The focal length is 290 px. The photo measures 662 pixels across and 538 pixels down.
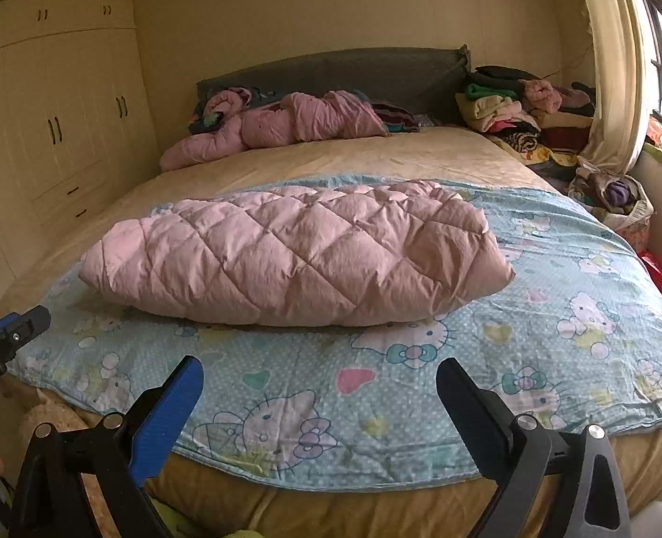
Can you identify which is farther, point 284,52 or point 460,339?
point 284,52

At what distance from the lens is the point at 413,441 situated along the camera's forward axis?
0.193 metres

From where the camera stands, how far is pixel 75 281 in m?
0.492

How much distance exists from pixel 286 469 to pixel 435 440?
0.121 metres

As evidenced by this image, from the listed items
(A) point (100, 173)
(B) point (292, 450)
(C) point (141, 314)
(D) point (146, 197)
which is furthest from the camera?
(A) point (100, 173)

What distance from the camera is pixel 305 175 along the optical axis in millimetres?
850

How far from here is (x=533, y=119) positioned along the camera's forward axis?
1186mm

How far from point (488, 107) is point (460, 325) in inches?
62.69

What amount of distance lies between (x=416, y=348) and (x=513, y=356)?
10.2 cm

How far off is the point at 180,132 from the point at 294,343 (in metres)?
2.735

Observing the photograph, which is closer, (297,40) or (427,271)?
(427,271)

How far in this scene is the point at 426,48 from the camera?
1571 mm

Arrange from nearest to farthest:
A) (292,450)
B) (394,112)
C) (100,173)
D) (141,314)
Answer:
1. (292,450)
2. (141,314)
3. (394,112)
4. (100,173)

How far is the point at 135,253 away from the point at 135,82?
281.4cm

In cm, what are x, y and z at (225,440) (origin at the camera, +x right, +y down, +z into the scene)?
(-9.1, 15.0, 20.9)

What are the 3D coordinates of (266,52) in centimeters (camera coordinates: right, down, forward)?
(-48.6, -171.7, 177.8)

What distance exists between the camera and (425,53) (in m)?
1.555

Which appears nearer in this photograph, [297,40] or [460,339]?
[460,339]

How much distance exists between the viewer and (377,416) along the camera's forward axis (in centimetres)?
21.9

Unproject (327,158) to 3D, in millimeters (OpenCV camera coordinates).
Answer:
(-9, -416, 1029)

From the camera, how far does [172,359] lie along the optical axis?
294 millimetres

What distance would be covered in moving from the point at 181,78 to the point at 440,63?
7.036 ft

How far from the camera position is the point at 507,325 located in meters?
0.265
